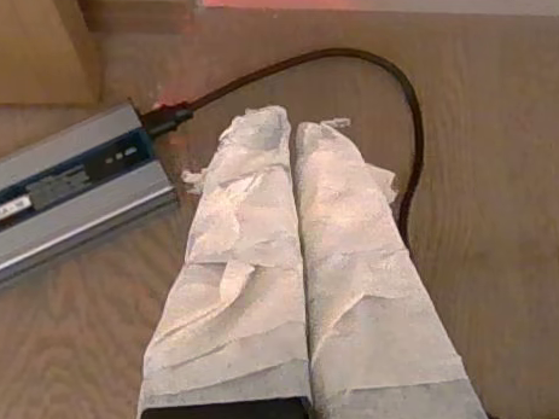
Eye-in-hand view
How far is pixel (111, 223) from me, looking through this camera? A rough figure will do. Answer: 74 centimetres
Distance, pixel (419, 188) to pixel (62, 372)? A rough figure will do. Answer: 39 centimetres
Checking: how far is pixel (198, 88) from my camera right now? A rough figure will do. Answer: 83 centimetres
